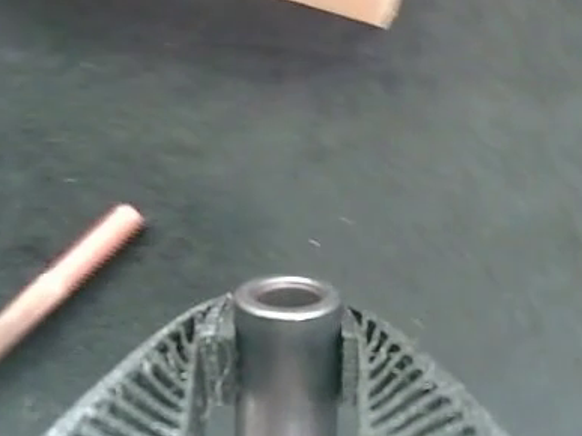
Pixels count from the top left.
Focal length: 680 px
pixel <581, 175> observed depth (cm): 19.1
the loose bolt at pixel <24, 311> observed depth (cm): 19.6
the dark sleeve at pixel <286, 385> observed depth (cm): 12.0
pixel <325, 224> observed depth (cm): 20.0
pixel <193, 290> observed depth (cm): 20.2
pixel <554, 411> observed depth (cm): 18.3
